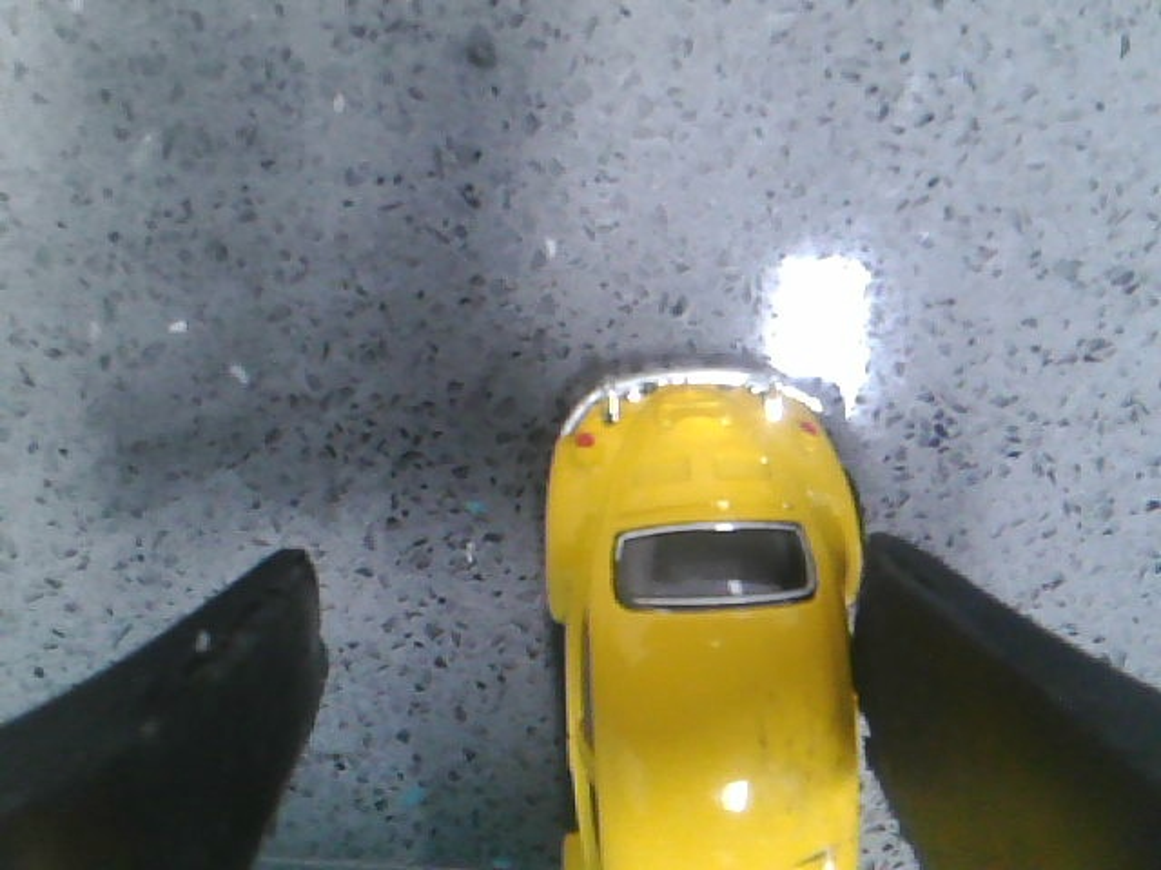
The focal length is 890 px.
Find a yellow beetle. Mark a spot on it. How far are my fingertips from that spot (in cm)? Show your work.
Where the fingertips would meet: at (578, 652), depth ≈ 11.6 cm
Yellow beetle: at (702, 548), depth ≈ 11.2 cm
Ahead = object depth - fingertip depth = 11.2 - 11.6 = -0.4 cm
Right of the fingertips ≈ 1.6 cm
Down from the fingertips ≈ -1.4 cm
Total distance = sqrt(ahead^2 + right^2 + down^2) = sqrt((-0.4)^2 + 1.6^2 + (-1.4)^2) = 2.2 cm
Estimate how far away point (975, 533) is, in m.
0.141
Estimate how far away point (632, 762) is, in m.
0.112
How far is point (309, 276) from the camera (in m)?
0.137
